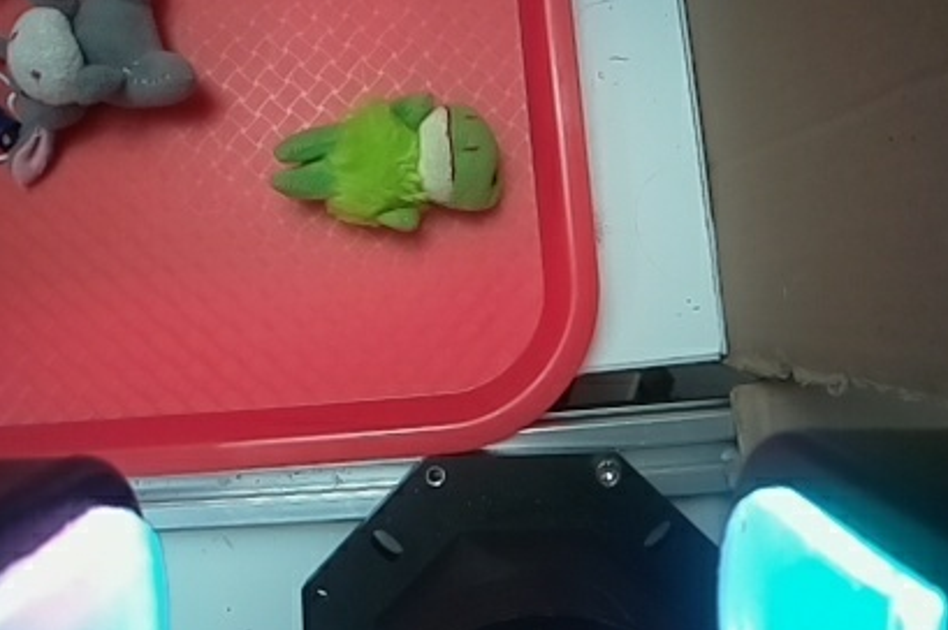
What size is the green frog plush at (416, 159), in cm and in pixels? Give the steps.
Actual size ≈ 7.6 cm
Opposite edges: (287, 196), (496, 137)
Size in the image = √((496 - 287)² + (196 - 137)²) = 217 px
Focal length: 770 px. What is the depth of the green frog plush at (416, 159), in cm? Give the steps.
Depth = focal length · actual size / size in the image = 770 · 7.6 / 217 = 27.0 cm
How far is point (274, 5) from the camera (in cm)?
29.2
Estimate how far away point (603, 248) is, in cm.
28.6
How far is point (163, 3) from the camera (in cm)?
29.2
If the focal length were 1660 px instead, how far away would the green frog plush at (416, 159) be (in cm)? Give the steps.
Depth = focal length · actual size / size in the image = 1660 · 7.6 / 217 = 58.1 cm
